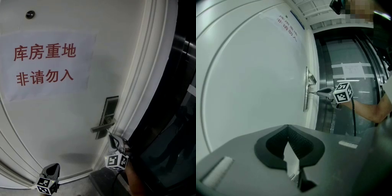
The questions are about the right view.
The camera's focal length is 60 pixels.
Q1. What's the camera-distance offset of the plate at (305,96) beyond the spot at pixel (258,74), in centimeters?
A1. ~26.3 cm

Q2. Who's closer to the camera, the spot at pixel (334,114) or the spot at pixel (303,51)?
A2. The spot at pixel (303,51)

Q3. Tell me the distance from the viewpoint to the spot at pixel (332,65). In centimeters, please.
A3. ~76.3 cm

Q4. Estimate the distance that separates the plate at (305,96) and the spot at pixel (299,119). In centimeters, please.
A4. ~16.0 cm

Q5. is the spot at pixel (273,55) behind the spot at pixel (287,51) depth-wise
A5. Nope

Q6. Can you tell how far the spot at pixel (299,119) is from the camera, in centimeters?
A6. ~34.5 cm

